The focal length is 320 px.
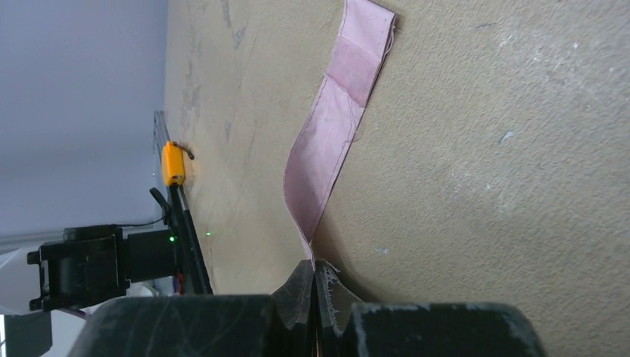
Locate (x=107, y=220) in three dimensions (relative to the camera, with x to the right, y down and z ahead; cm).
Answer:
(-47.1, 8.3, 70.5)

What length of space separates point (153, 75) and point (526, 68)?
60.7 cm

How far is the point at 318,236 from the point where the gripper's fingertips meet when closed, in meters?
0.014

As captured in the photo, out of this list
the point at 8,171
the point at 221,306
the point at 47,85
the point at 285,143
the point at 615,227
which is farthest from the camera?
the point at 8,171

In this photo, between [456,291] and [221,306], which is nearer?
[221,306]

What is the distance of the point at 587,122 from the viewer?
2.56 inches

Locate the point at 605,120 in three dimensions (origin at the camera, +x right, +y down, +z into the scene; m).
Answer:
(0.056, -0.012, 0.063)

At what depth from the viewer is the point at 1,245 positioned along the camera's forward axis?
0.622 metres

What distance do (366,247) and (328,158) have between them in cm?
4.2

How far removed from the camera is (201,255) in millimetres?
380

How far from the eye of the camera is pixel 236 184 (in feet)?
0.833

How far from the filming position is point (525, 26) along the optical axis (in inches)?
2.90

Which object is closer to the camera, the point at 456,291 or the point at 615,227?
the point at 615,227

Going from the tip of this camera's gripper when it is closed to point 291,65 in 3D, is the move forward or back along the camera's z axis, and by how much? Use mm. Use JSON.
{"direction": "forward", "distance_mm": 22}

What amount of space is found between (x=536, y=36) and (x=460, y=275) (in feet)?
0.207

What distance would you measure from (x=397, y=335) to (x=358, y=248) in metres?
0.098

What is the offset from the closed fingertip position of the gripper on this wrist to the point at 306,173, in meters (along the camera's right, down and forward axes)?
(-0.005, -0.040, 0.010)

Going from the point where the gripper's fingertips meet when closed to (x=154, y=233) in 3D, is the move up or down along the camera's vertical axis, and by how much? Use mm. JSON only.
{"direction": "down", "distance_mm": 30}

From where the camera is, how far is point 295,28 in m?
0.163

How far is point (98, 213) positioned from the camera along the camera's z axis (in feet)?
2.234

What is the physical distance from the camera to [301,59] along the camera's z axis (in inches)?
6.26

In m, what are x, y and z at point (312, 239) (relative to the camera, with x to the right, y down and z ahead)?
(-0.004, 0.028, 0.159)

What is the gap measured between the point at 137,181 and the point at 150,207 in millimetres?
83

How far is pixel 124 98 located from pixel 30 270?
33.5 cm

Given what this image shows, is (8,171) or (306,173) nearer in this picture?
(306,173)

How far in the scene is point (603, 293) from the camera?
0.064 m

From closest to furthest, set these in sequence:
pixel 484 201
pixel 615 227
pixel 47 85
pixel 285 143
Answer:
1. pixel 615 227
2. pixel 484 201
3. pixel 285 143
4. pixel 47 85
